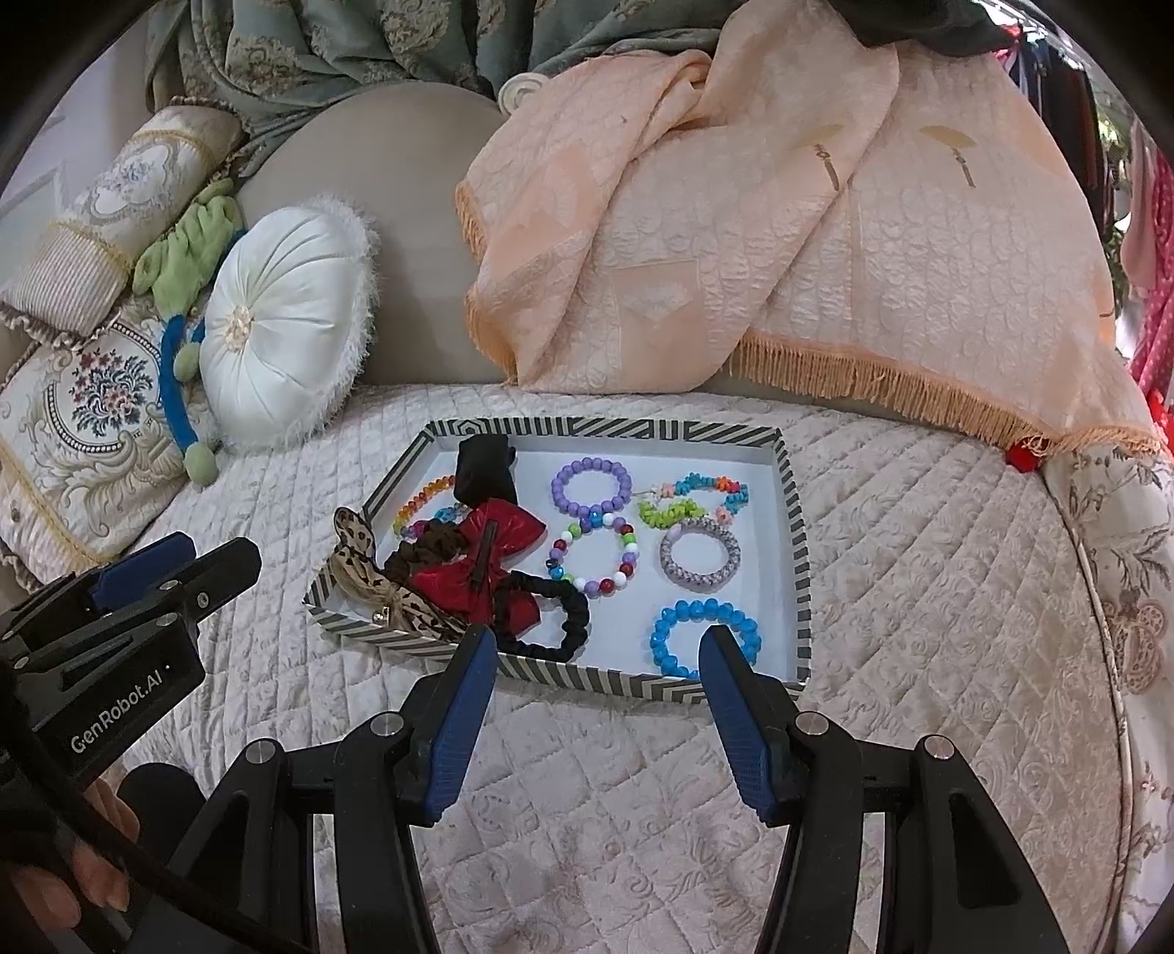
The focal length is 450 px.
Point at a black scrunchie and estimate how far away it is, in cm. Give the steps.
Pixel: (560, 591)
Opposite edges: (494, 609), (586, 625)
Size in pixels = √((586 - 494)² + (625 - 609)²) = 93 px
Actual size ≈ 5.8 cm
Depth = focal length × actual size / size in pixels = 450 × 5.8 / 93 = 28.1 cm
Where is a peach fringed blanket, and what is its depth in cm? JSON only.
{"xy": [813, 213], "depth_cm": 30.3}
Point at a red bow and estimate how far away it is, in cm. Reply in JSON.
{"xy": [499, 528], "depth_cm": 31.8}
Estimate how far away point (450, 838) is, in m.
0.187
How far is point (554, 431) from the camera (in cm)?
40.2
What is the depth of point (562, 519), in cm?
35.2
